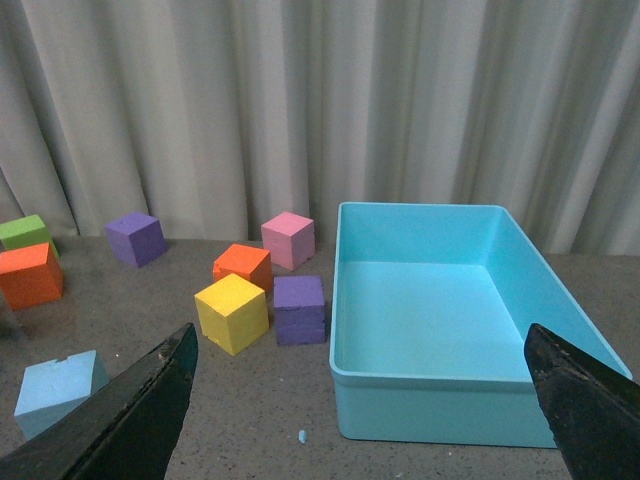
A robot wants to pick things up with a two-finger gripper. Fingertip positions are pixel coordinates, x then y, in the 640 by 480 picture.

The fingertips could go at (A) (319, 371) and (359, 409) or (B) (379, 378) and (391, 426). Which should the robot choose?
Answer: B

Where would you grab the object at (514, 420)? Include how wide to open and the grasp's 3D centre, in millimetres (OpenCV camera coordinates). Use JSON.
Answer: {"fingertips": [[314, 308], [357, 341]], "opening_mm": 64, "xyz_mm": [14, 79, 397]}

